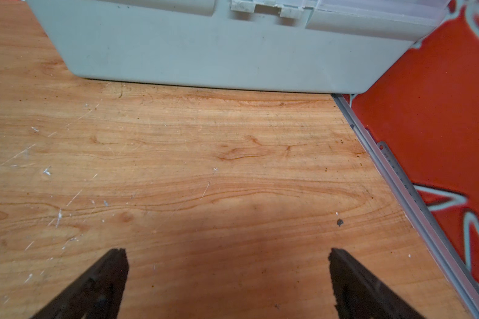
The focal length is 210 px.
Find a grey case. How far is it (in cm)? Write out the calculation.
Position in the image: (214, 46)
Edge pixels: (44, 30), (433, 30)
Span in pixels = 433 − 44 = 389 px
Real span ≈ 39.1 cm
Distance = focal length × real span / span in pixels = 210 × 39.1 / 389 = 21.1 cm
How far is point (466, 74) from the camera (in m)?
0.206
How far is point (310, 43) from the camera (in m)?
0.224
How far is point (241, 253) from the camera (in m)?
0.160
